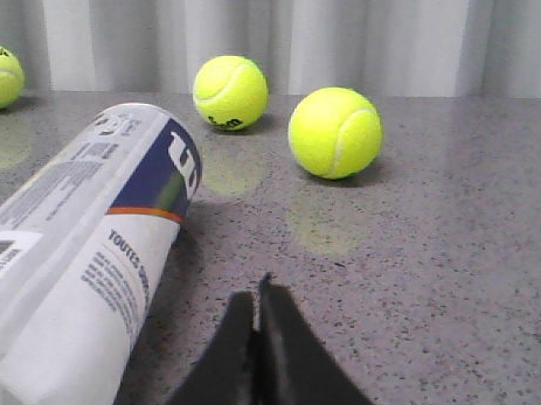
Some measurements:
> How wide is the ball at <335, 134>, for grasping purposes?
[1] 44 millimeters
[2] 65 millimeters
2
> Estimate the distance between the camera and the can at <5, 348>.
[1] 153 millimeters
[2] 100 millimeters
1
